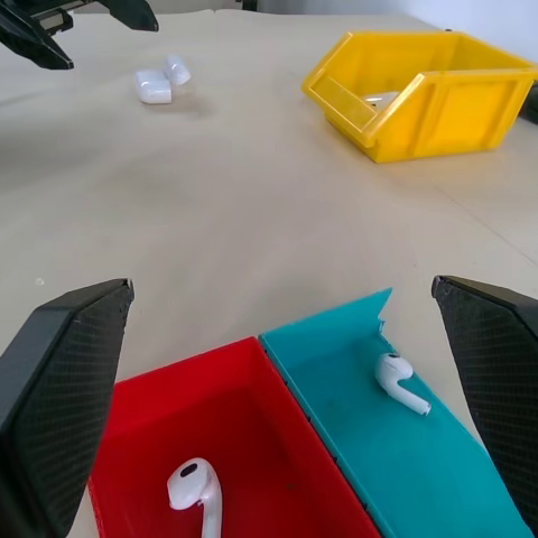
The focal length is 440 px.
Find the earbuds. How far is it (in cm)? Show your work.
Position in the image: (395, 376)
Opposite edges: (380, 357), (427, 414)
Size in the image = √((427 − 380)² + (414 − 357)²) = 74 px
Real size ≈ 3.2 cm
Depth = focal length × real size / size in the image = 440 × 3.2 / 74 = 19.0 cm
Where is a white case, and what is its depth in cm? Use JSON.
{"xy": [160, 81], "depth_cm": 43.0}
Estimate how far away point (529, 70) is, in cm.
36.6
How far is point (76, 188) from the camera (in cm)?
30.6
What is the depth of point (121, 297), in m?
0.097
